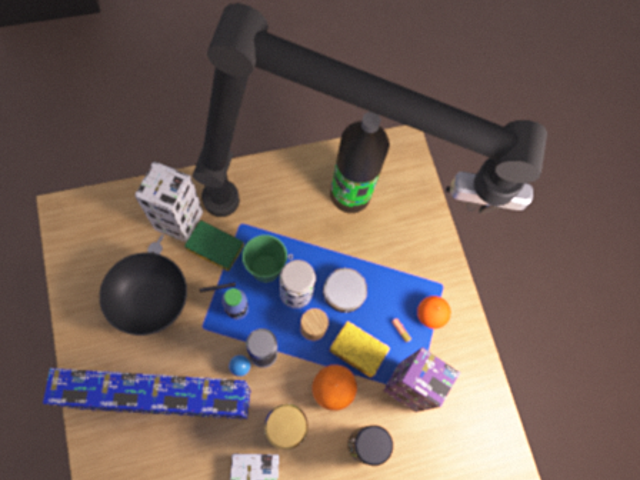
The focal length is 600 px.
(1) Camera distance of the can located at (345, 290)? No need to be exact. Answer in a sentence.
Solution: It's about 1166 mm away.
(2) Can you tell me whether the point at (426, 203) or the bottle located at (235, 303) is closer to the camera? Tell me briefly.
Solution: Going with the bottle located at (235, 303).
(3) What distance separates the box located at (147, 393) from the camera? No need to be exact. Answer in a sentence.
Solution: The box located at (147, 393) sits about 943 mm away.
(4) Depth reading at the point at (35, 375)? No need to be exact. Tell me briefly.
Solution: Close to 1805 mm.
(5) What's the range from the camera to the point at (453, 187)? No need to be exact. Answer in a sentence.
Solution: The depth is 888 mm.
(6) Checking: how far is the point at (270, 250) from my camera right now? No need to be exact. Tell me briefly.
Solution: About 1190 mm.
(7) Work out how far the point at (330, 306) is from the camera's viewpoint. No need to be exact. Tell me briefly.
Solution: 1176 mm, roughly.
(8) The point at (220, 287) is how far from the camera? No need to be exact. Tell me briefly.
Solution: Maybe 1181 mm.
